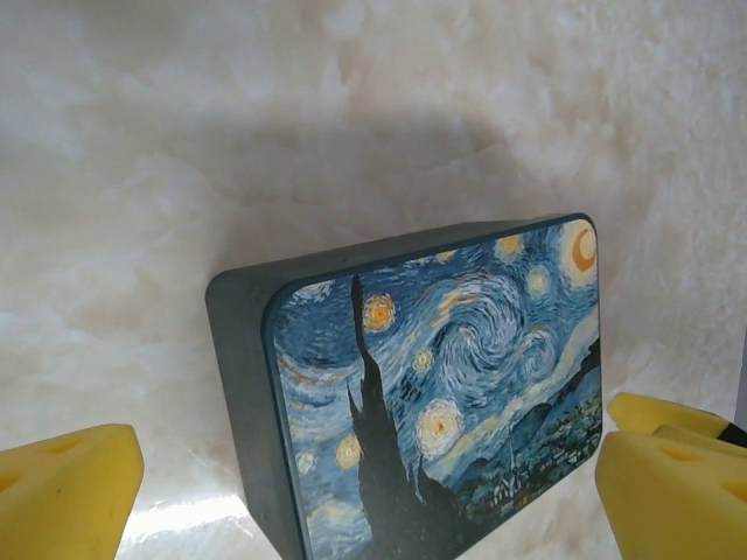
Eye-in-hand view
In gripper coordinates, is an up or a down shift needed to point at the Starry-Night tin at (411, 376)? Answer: down
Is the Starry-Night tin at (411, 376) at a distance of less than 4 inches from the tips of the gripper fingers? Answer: yes
